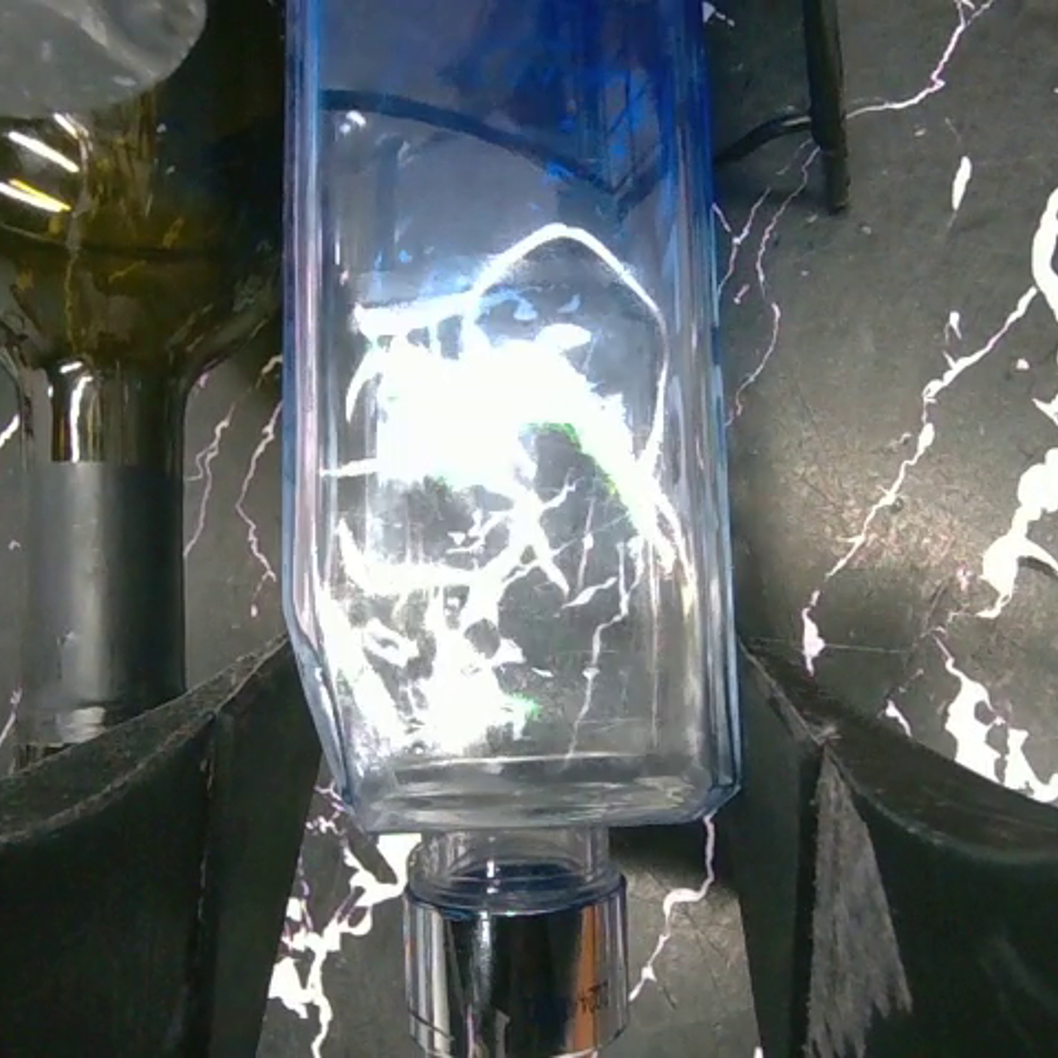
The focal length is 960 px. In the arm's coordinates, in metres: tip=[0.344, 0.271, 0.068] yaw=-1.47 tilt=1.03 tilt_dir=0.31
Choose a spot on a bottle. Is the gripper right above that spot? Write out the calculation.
Bottle: pixel (505, 501)
Spot straight below the gripper: (517, 651)
Offset right in the image ~ 0.010 m
Offset up in the image ~ 0.019 m
Image right, in the arm's axes = (cos(yaw), sin(yaw)) = (cos(-1.47), sin(-1.47)) = (0.101, -0.995)
Image up, in the arm's axes = (-sin(yaw), cos(yaw)) = (0.995, 0.101)
Move = offset right * image right + offset up * image up = 0.010 * (0.101, -0.995) + 0.019 * (0.995, 0.101) = (0.020, -0.008) m
Target = tip + move = (0.344, 0.271) + (0.020, -0.008) = (0.364, 0.263) m
Distance to move = sqrt(0.020**2 + (-0.008)**2) = 0.022 m
Lined up (within 0.02 m)? 0.022 >= 0.02, so no
